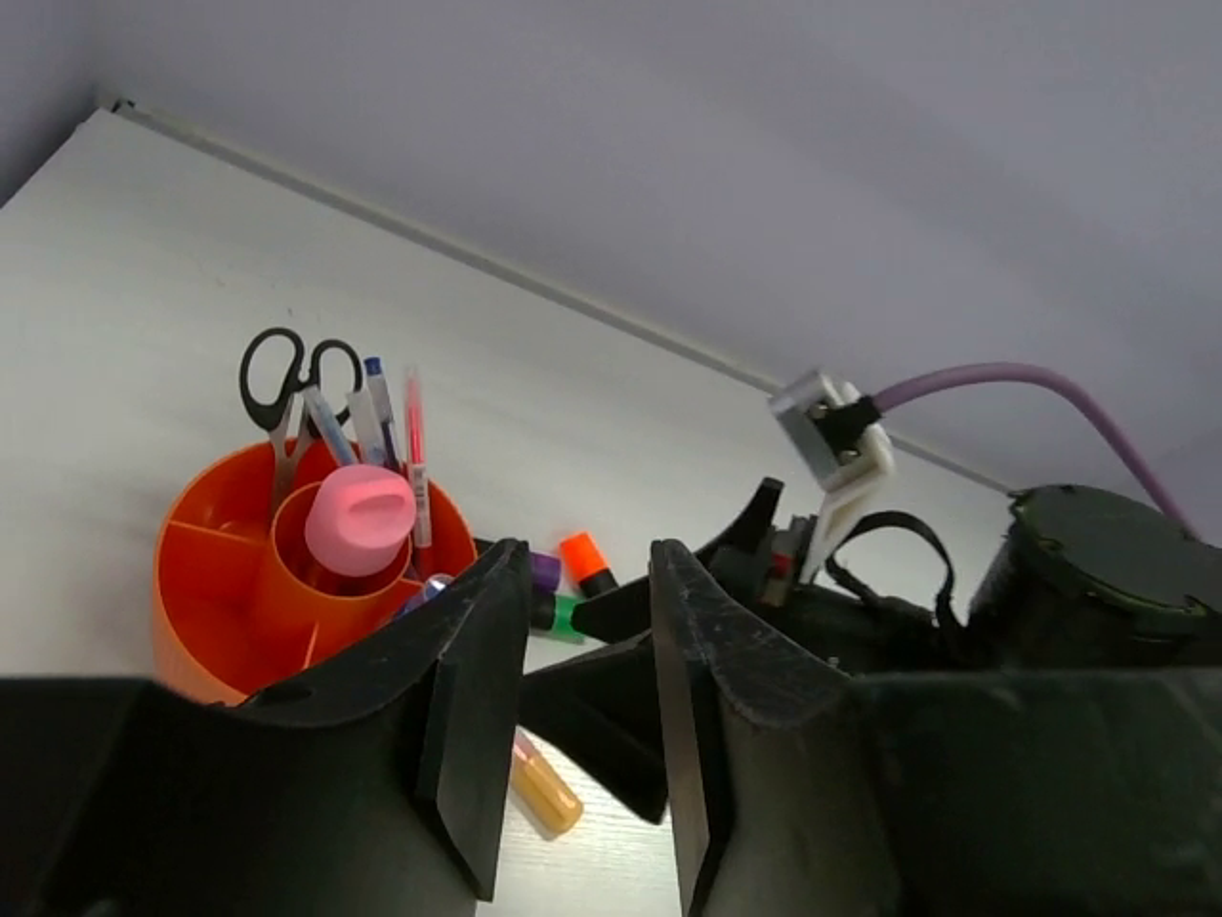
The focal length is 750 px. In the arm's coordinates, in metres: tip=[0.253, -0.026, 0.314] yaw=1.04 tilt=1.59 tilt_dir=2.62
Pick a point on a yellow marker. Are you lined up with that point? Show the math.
Yellow marker: at (541, 788)
Going straight down, the gripper lands at: (308, 869)
Error right in the picture ≈ 0.115 m
Error up in the picture ≈ 0.051 m
Picture right, in the arm's axes = (cos(yaw), sin(yaw)) = (cos(1.04), sin(1.04)) = (0.506, 0.862)
Picture up, in the arm's axes = (-sin(yaw), cos(yaw)) = (-0.862, 0.506)
Move = error right × picture right + error up × picture up = 0.115 × (0.506, 0.862) + 0.051 × (-0.862, 0.506) = (0.014, 0.125) m
New position = tip + move = (0.253, -0.026) + (0.014, 0.125) = (0.267, 0.099) m
Distance to move = √(0.014² + 0.125²) = 0.126 m
Lined up (within 0.02 m)? 0.126 ≥ 0.02, so no
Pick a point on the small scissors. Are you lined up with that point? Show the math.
Small scissors: at (273, 415)
Going straight down, the gripper lands at: (308, 869)
Error right in the picture ≈ -0.080 m
Error up in the picture ≈ 0.177 m
Picture right, in the arm's axes = (cos(yaw), sin(yaw)) = (cos(1.04), sin(1.04)) = (0.506, 0.862)
Picture up, in the arm's axes = (-sin(yaw), cos(yaw)) = (-0.862, 0.506)
Move = error right × picture right + error up × picture up = -0.080 × (0.506, 0.862) + 0.177 × (-0.862, 0.506) = (-0.193, 0.021) m
New position = tip + move = (0.253, -0.026) + (-0.193, 0.021) = (0.060, -0.005) m
Distance to move = √((-0.193)² + 0.021²) = 0.194 m
Lined up (within 0.02 m)? 0.194 ≥ 0.02, so no
